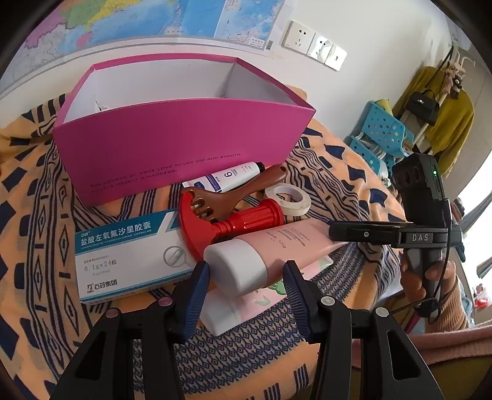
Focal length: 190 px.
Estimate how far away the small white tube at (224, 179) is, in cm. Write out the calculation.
True size ~ 2.6 cm
Edges: (221, 170), (228, 191)
Size in pixels = sqrt((228 - 221)**2 + (191 - 170)**2) = 22 px
Distance from the camera = focal length * true size / size in pixels = 190 * 2.6 / 22 = 22.5 cm
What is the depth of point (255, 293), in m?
0.13
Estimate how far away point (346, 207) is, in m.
0.27
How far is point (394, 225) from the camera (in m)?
0.14
